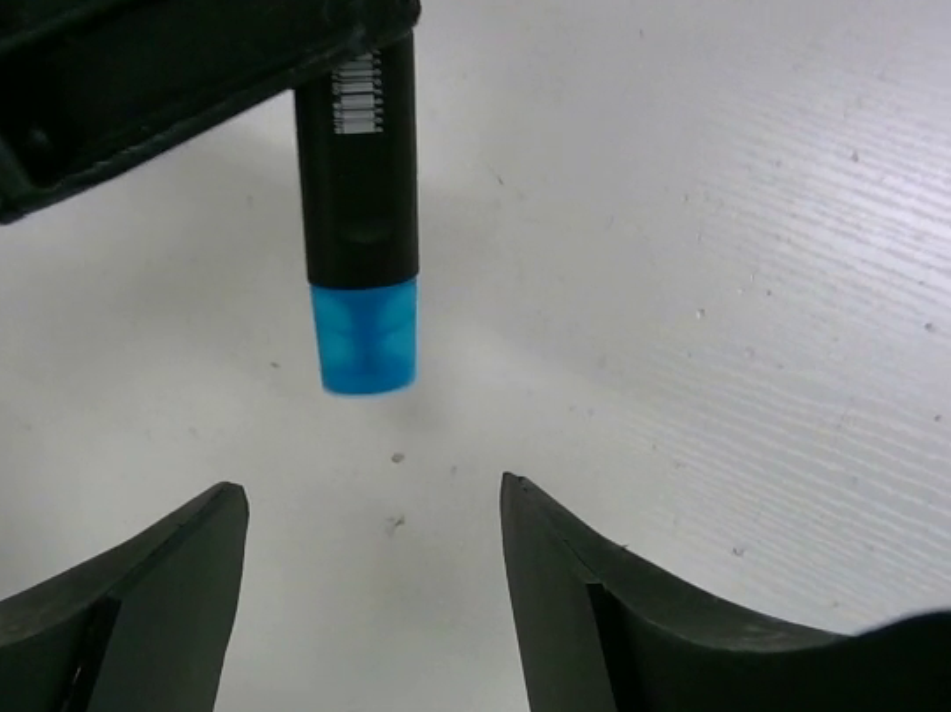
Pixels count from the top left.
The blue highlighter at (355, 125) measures 0.9 in across.
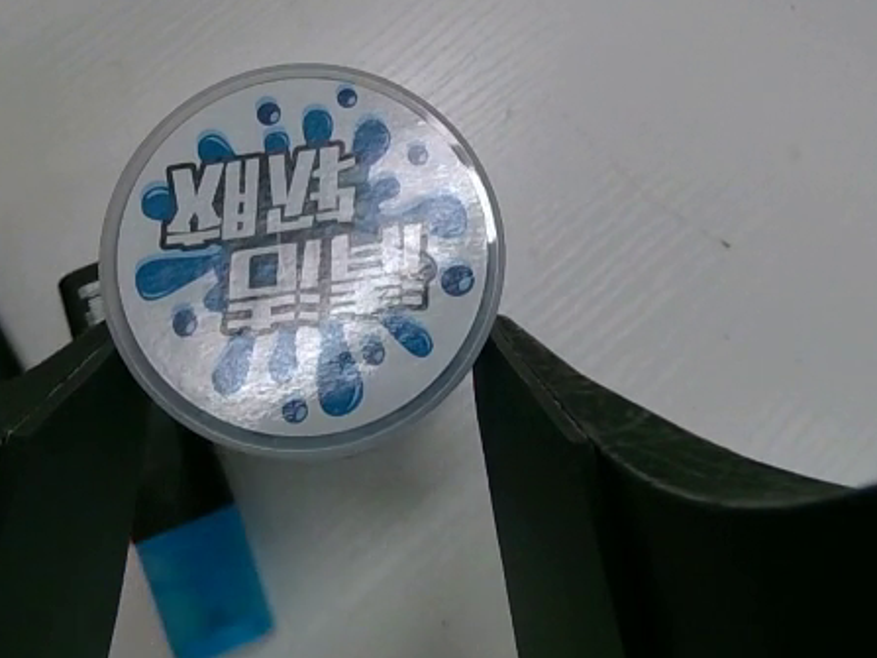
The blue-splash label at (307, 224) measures 2.3 in across.
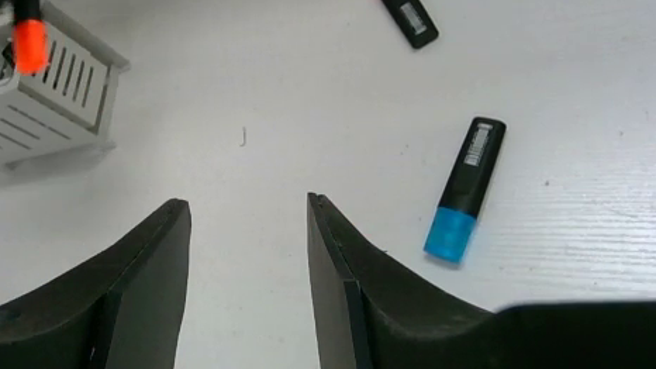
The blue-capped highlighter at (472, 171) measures 1.0 in across.
